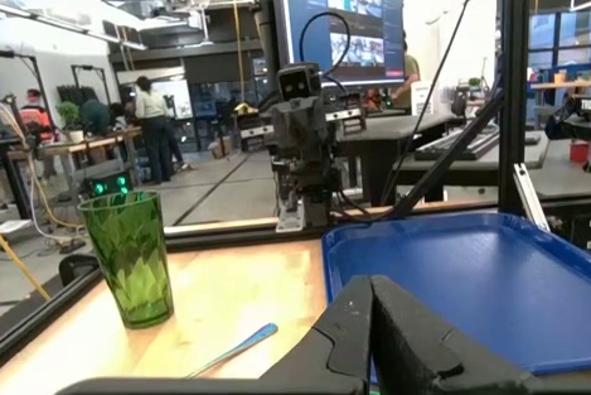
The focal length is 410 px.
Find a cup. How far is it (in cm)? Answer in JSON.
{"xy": [122, 217], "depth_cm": 46.4}
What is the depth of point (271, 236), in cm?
76.2
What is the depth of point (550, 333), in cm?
41.4
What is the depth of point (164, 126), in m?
4.837
